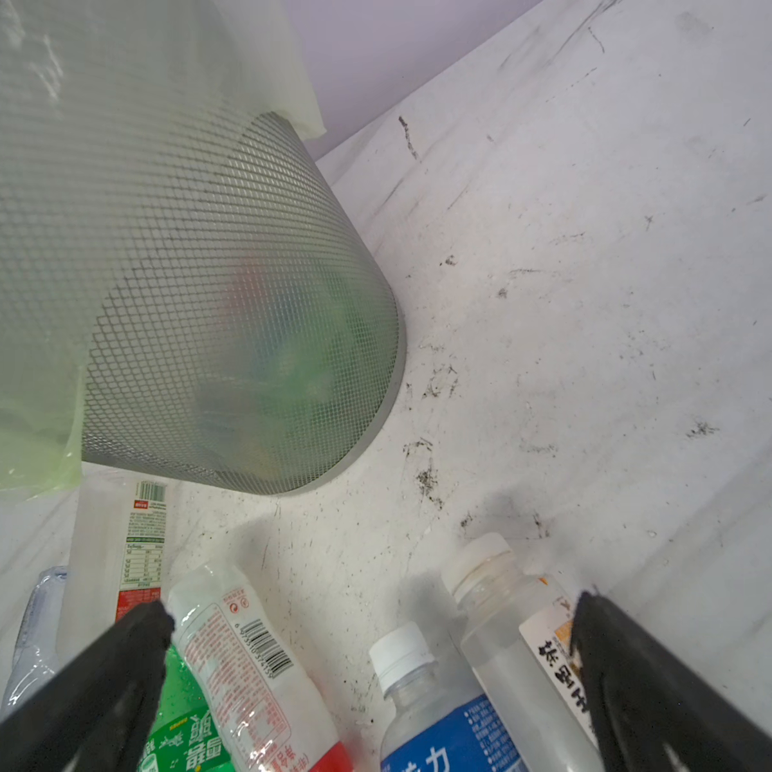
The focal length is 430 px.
The straight-line distance between the gripper tips and the green bottle is 9.5 inches.
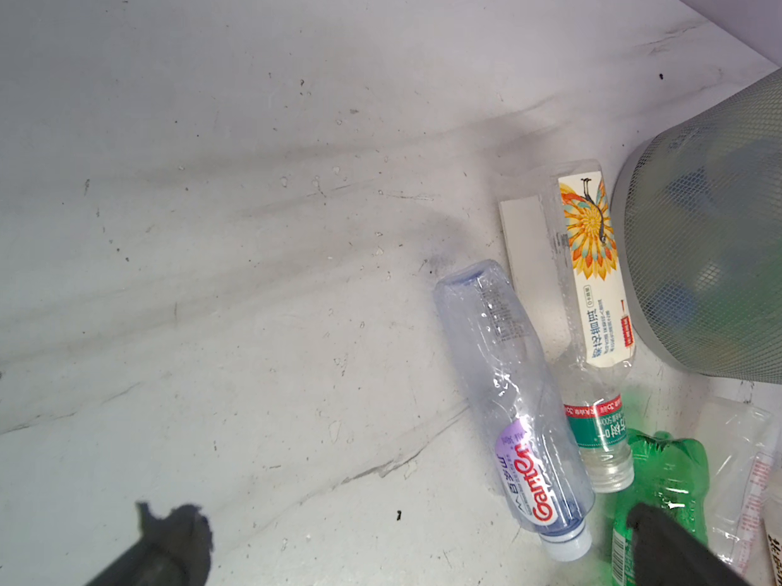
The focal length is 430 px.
The straight-line distance between the gripper tips and the green bottle at pixel (667, 461) is 10.9 inches.
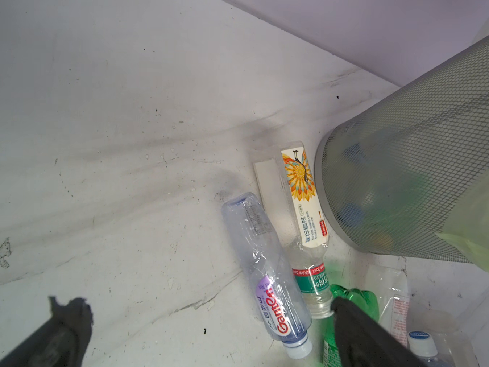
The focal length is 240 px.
The straight-line distance between the gripper tips and the green bottle is 12.3 inches.
